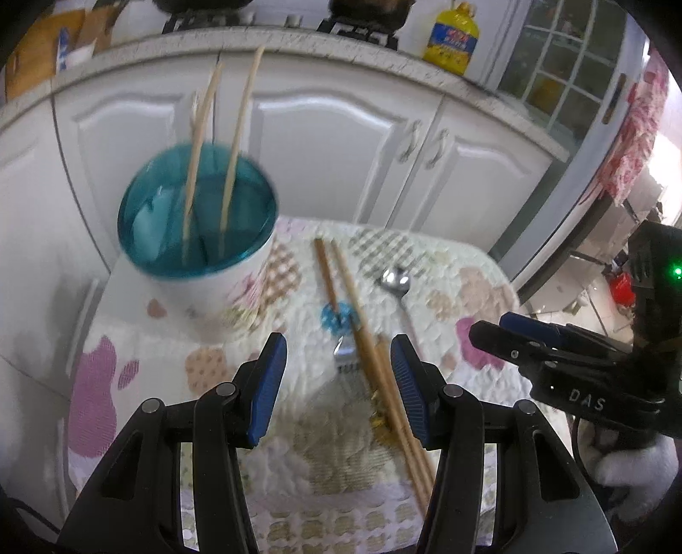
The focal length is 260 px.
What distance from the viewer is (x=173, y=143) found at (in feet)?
1.37

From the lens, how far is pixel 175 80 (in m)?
0.31

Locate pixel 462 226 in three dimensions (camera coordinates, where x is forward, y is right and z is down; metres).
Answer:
(0.735, 0.386, -0.161)

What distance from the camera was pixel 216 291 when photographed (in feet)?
0.51

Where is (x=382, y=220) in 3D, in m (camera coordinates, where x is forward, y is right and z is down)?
(0.683, 0.122, -0.156)

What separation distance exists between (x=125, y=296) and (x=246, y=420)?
261 mm

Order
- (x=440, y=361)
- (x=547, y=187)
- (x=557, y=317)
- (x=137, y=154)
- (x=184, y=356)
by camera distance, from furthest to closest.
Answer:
(x=557, y=317)
(x=547, y=187)
(x=137, y=154)
(x=440, y=361)
(x=184, y=356)

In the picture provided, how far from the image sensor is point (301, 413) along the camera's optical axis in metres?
0.20

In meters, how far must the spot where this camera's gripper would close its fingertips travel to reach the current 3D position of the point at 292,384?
0.11

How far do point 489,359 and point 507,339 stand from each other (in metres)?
0.18

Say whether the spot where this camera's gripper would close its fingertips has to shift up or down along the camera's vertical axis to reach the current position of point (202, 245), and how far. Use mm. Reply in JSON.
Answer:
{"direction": "up", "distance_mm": 60}

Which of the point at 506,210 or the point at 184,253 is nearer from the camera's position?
the point at 184,253

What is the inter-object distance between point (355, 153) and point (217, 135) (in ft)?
0.96

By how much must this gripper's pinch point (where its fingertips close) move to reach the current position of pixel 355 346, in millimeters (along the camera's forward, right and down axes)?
(128, 19, 33)

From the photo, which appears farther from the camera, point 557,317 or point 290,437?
point 557,317

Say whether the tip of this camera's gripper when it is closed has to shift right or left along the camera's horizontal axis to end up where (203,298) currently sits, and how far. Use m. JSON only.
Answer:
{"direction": "left", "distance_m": 0.086}

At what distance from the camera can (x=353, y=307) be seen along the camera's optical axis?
0.29 metres

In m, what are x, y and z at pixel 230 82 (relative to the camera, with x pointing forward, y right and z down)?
(0.349, -0.194, -0.357)

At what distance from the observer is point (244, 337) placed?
23.6 centimetres

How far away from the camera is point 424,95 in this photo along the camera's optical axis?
1.349ft

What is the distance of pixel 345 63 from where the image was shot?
35.1 cm

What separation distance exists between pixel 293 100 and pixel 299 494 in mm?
566

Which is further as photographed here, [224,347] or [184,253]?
[224,347]

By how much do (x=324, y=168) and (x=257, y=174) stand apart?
0.38 metres

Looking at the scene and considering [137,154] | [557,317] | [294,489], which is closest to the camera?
[294,489]

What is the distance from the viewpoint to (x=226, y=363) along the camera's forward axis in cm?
21.4

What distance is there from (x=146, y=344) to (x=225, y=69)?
17.92 inches
